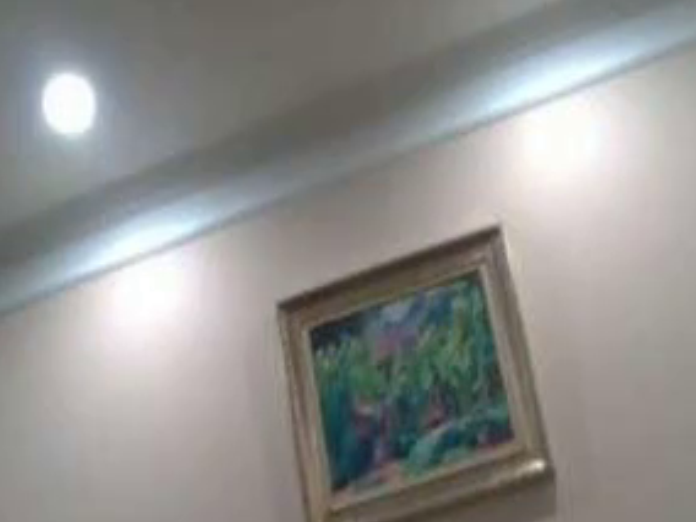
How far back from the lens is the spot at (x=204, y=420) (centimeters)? about 275.7 cm
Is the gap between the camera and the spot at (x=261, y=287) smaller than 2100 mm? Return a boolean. false
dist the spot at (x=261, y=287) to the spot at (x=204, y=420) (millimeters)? about 407 mm
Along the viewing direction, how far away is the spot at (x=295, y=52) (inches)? about 108.6 in
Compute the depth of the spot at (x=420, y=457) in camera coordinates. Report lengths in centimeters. about 257.6 cm
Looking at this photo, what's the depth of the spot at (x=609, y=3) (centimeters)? about 287.5 cm
